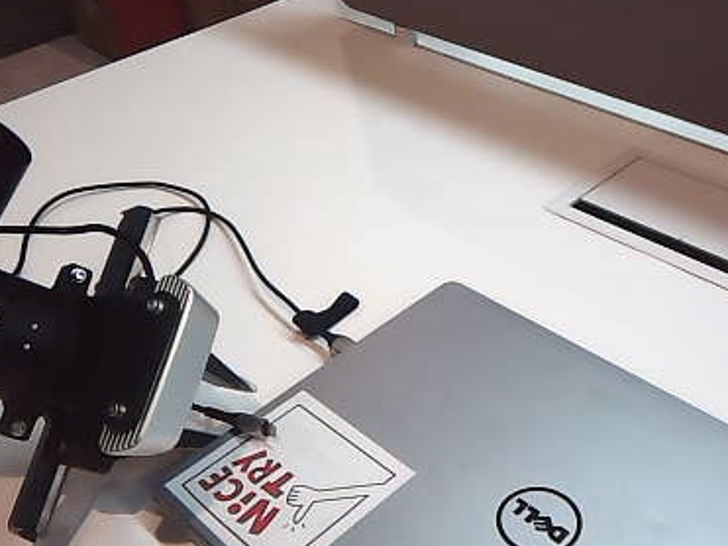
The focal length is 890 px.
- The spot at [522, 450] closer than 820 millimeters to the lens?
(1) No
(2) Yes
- 2
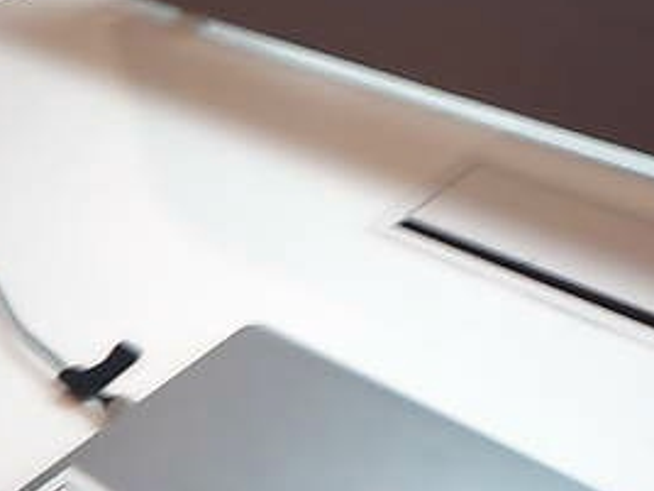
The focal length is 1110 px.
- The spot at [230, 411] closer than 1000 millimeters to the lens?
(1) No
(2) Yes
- 2
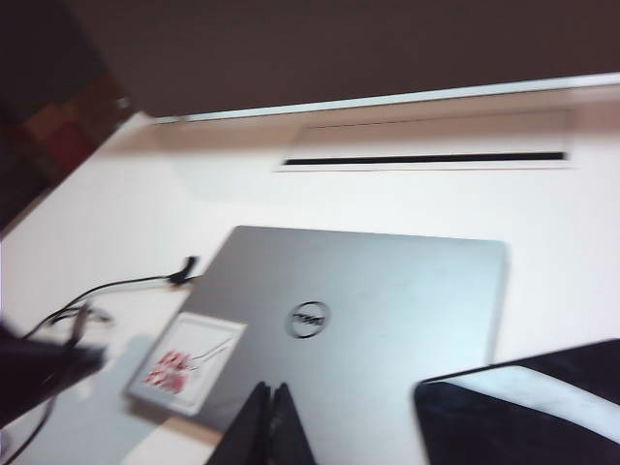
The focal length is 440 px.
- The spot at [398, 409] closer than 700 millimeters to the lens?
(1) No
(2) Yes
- 2
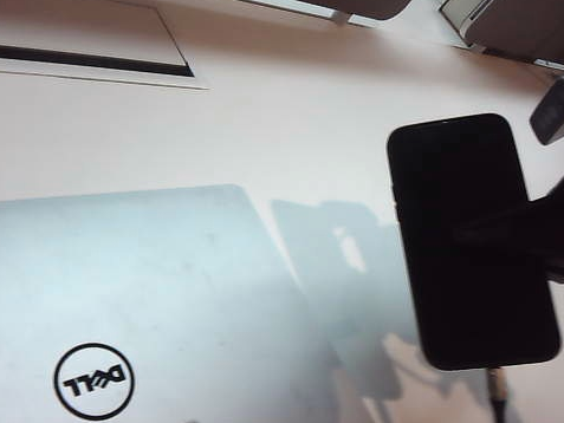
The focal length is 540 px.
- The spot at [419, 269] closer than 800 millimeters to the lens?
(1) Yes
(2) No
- 1
